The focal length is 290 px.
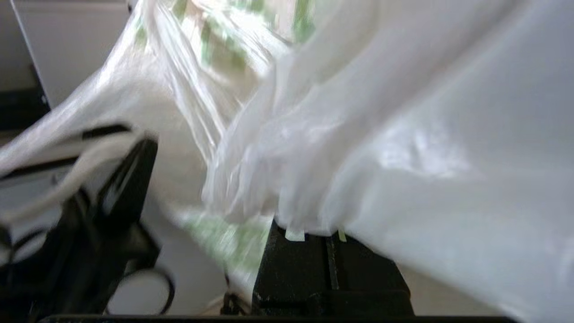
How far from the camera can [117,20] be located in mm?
779

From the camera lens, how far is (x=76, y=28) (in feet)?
2.41

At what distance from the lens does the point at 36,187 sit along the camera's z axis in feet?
2.19

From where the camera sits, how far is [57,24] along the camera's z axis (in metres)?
0.71

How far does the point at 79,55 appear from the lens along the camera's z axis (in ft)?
2.48

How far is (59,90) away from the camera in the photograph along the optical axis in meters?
0.75

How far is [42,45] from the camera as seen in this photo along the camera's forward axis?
2.313 ft

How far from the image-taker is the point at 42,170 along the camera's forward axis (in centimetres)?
70.4
